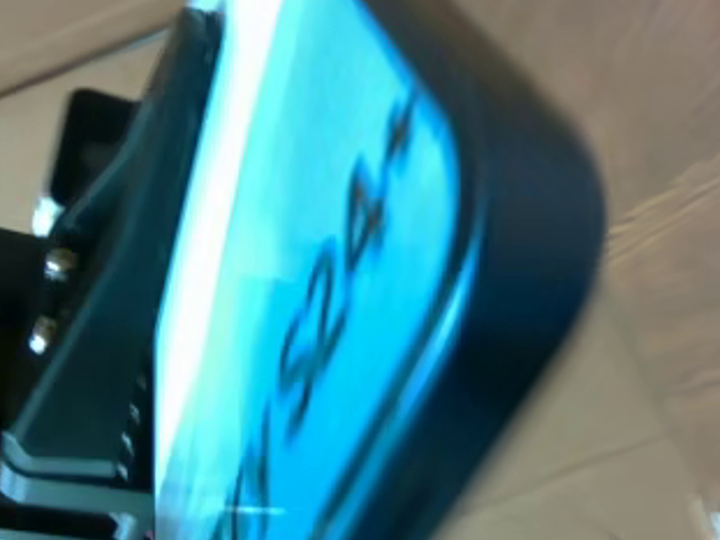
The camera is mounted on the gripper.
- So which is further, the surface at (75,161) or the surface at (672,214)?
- Comparing how far the surface at (75,161) and the surface at (672,214) are from the camera, the farther is the surface at (672,214).
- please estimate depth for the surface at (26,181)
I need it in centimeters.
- The estimated depth of the surface at (26,181) from the camera is 94.8 cm.
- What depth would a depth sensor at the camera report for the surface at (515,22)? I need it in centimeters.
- The surface at (515,22) sits 82.6 cm from the camera.
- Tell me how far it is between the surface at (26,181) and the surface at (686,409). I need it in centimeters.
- The surface at (26,181) and the surface at (686,409) sit about 82.2 cm from each other.
